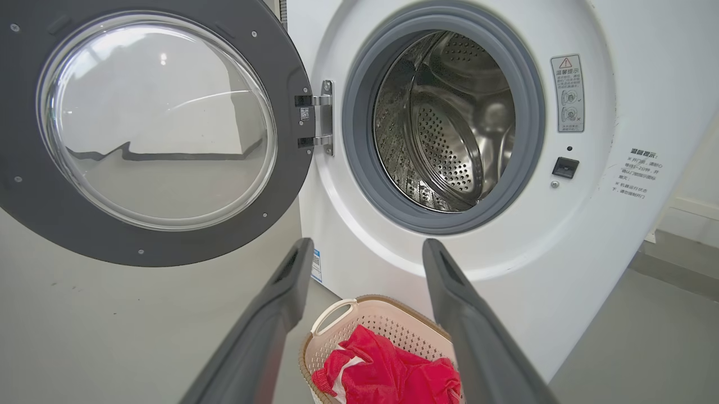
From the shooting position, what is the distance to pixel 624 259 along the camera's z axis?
0.921ft

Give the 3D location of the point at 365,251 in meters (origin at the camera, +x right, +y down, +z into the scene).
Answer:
(0.018, 0.100, 0.559)

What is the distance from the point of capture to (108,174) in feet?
1.171

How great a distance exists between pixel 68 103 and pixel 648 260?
52.07 inches

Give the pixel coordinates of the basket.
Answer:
(331,320)

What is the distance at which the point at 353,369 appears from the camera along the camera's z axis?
1.258ft

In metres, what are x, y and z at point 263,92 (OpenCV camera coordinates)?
(-0.143, -0.170, 0.424)

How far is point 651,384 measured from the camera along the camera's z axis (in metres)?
0.504

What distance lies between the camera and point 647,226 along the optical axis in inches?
10.26

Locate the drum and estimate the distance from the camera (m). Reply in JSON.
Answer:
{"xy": [449, 123], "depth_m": 0.702}

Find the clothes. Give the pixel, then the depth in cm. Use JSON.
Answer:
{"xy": [387, 370], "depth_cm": 43.0}

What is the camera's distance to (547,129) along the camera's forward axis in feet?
1.013

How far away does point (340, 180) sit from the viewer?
1.860 feet

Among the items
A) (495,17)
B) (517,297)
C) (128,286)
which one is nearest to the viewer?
(495,17)

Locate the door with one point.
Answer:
[23,184]

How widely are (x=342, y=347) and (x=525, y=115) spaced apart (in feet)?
1.478

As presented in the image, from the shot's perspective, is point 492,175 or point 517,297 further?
point 492,175

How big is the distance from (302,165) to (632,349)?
82.3 cm

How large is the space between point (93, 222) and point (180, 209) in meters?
0.106

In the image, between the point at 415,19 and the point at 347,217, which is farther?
the point at 347,217

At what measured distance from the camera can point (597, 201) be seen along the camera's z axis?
28.2 centimetres
